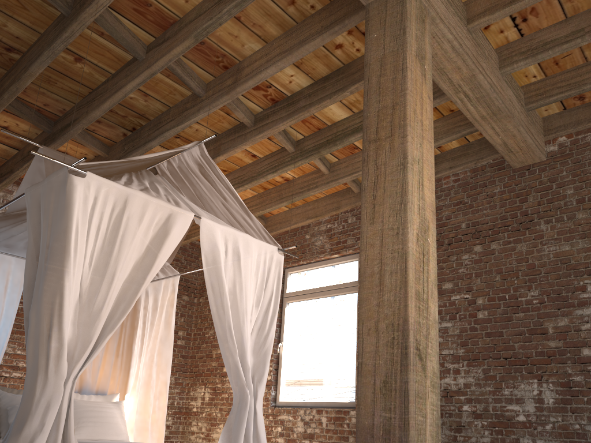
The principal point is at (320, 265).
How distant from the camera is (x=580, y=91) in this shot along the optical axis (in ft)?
13.6

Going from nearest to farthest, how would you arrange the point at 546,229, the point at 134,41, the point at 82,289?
the point at 82,289 < the point at 134,41 < the point at 546,229

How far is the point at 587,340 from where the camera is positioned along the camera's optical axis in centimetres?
420

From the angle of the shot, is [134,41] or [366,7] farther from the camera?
[134,41]

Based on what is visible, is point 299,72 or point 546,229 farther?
point 546,229

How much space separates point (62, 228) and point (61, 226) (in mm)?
18

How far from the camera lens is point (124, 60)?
420 cm

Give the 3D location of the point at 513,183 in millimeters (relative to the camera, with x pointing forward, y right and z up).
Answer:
(4973, 1877, 799)

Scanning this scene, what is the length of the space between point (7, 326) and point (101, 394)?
111 cm

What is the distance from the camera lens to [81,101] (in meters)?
4.66

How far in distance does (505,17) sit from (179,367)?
6.03 meters

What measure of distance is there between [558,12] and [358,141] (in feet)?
7.16

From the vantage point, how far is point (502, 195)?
502 centimetres

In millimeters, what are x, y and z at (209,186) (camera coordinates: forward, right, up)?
(4055, -892, 629)

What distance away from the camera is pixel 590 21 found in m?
3.59

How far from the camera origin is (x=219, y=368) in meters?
7.06

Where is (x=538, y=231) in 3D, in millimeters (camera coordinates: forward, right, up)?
(4694, 2002, 318)

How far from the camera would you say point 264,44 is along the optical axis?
4027 millimetres

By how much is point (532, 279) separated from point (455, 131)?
1541 millimetres

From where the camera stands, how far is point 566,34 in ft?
12.1

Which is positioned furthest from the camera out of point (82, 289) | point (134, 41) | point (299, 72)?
point (299, 72)

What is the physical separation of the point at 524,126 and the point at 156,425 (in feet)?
14.0

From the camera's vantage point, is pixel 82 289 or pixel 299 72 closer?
pixel 82 289
